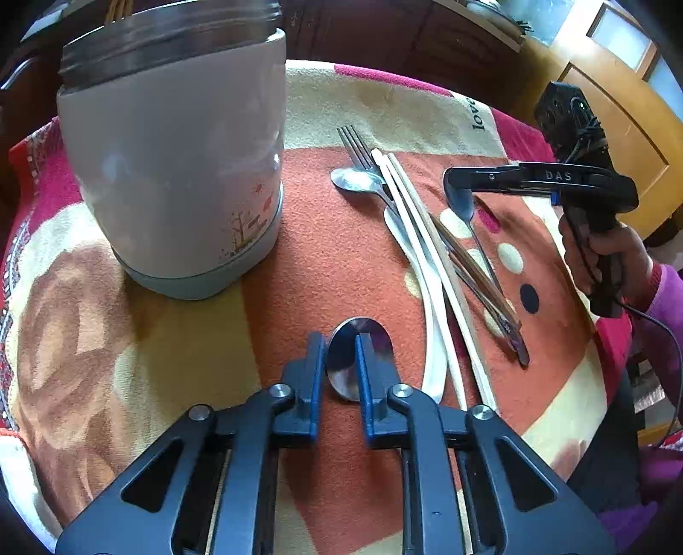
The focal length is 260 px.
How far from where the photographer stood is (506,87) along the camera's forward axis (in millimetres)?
764

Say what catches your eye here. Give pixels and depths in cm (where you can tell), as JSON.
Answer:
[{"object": "white spoon", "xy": [427, 299], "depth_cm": 14.7}, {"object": "fork", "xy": [357, 145], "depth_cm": 20.7}, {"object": "grey jar", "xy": [179, 171], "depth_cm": 6.4}, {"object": "steel spoon bowl", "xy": [376, 342]}, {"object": "patterned blanket", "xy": [342, 256], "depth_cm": 15.7}]

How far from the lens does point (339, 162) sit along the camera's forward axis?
19.8 centimetres

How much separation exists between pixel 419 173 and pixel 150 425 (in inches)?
10.57

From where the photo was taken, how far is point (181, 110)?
49 mm

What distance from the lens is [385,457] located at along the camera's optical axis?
0.108 m

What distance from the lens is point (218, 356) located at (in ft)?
0.371

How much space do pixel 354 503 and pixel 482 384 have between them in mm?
97

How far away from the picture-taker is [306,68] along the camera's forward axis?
18.4cm

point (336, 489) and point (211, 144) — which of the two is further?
point (336, 489)

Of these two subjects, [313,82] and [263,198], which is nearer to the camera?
[263,198]

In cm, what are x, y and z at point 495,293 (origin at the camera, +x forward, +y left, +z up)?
(15.7, -10.8, -1.0)

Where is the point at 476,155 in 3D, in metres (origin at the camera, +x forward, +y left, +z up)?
(0.261, -0.168, 0.149)

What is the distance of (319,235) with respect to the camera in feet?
0.526

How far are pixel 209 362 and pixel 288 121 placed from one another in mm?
189

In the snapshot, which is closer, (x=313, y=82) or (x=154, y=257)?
(x=154, y=257)

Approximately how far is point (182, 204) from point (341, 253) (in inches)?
3.93

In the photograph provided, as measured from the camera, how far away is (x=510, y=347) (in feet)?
0.511
